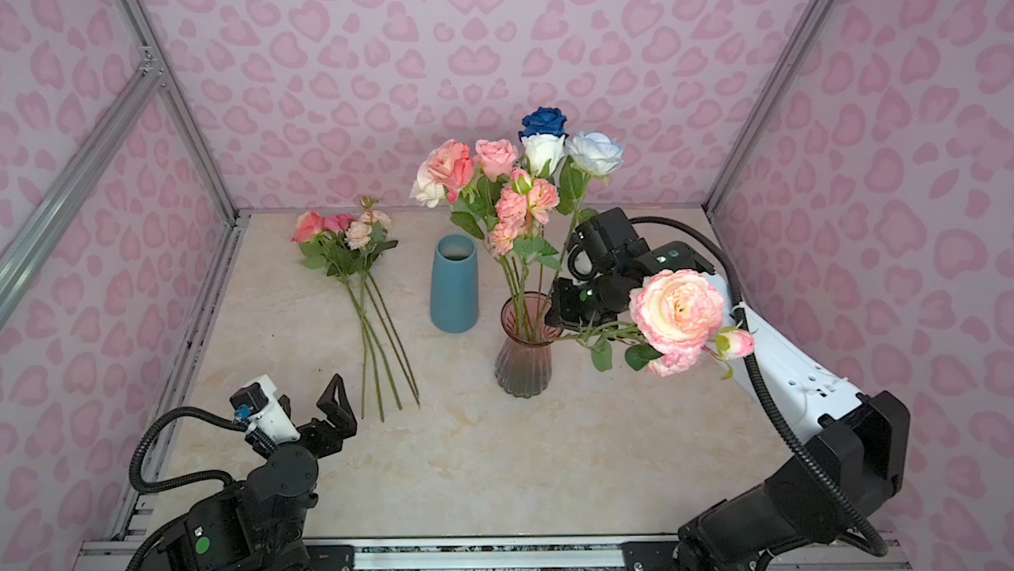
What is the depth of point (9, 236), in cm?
66.3
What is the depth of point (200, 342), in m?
1.033
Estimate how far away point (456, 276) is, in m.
0.904
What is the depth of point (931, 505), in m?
0.728
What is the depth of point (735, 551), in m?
0.601
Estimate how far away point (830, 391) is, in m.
0.447
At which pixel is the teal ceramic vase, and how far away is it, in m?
(454, 288), 0.933 m
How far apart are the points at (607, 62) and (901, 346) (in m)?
0.674
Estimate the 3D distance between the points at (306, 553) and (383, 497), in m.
0.180
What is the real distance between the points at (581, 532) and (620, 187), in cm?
76.3
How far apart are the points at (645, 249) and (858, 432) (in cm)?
26.9
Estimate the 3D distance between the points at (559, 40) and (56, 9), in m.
0.814
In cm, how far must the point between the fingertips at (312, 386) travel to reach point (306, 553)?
21.3
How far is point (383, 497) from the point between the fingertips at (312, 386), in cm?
23.9
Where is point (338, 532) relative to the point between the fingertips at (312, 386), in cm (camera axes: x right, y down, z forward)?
2.6, 24.4, 5.7
